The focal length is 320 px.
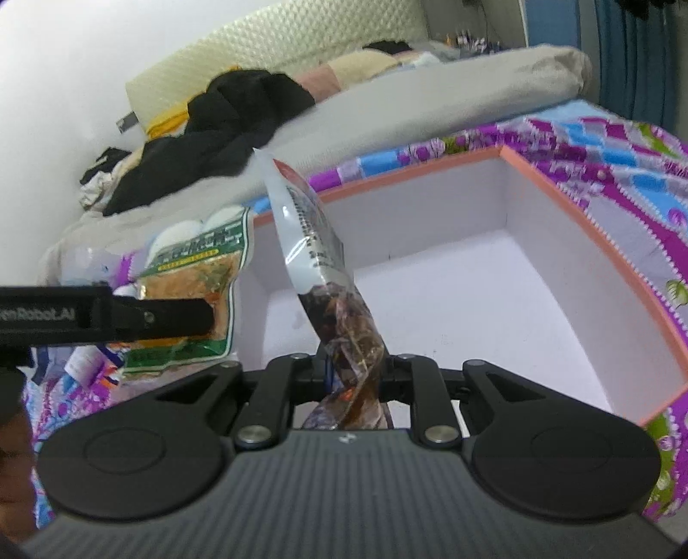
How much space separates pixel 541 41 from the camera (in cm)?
112.5

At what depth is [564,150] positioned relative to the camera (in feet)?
1.347

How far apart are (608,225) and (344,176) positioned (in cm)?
40.1

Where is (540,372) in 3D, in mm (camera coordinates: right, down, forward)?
(171, 96, 239)

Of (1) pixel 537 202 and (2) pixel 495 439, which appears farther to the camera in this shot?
(1) pixel 537 202

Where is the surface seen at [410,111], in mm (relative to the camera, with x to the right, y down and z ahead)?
(124, -310, 587)

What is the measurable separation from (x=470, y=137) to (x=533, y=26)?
56.61 inches

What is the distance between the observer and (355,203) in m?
0.345

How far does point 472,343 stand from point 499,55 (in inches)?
34.05

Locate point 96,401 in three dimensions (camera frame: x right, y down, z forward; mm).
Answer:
(-388, 210, 342)

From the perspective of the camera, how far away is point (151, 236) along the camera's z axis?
575 mm

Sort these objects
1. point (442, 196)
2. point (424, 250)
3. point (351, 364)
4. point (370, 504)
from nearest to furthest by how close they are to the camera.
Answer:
point (370, 504) → point (351, 364) → point (442, 196) → point (424, 250)

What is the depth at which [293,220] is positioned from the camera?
12.4 centimetres

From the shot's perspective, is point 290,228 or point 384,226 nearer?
point 290,228

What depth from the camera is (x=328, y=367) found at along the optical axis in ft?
0.327

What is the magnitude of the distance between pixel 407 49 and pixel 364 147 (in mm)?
881

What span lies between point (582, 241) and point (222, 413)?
10.44 inches

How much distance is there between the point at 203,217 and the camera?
54.3cm

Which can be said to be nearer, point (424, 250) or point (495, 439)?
point (495, 439)

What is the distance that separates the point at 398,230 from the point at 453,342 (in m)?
0.146

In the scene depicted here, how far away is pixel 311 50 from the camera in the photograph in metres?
1.464

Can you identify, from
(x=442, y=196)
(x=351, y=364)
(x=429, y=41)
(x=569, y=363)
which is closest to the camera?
(x=351, y=364)

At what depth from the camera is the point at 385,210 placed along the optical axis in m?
0.353
